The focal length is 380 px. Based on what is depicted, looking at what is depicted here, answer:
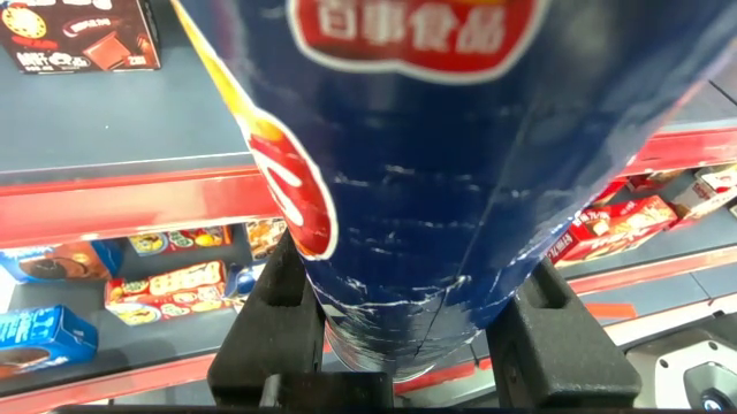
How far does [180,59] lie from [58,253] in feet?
1.066

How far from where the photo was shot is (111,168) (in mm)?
213

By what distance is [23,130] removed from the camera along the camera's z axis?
8.47 inches

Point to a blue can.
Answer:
(462, 150)

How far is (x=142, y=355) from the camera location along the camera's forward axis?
45.9cm

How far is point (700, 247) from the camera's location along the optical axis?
67.8 centimetres

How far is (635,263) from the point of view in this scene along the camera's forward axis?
0.624 meters

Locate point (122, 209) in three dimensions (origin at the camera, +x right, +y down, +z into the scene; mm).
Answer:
(-141, 1, 214)

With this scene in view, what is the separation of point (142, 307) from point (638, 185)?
796mm

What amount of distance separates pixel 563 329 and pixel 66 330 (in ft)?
1.656

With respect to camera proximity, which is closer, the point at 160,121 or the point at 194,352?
the point at 160,121

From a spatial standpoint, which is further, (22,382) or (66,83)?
(22,382)

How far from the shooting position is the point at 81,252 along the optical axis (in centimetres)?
44.1

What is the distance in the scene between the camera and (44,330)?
0.391 m

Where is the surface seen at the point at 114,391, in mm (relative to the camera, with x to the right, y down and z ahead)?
(-302, 219, 443)

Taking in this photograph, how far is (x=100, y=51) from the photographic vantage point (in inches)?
9.45

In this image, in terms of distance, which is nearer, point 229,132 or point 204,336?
point 229,132

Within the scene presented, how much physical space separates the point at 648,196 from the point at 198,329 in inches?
29.50
